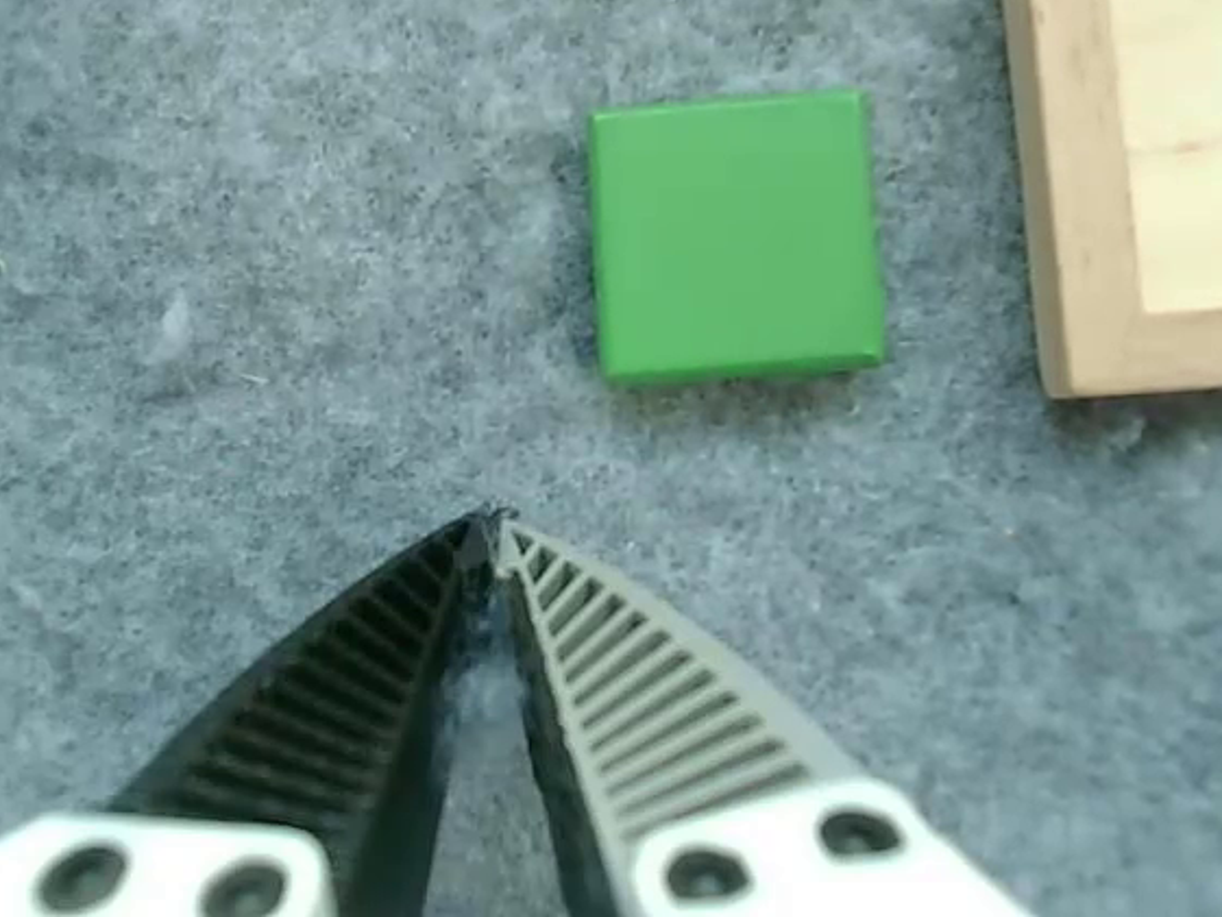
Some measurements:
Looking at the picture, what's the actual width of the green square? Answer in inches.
around 1.4 in
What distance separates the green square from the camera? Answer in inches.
around 4.8 in
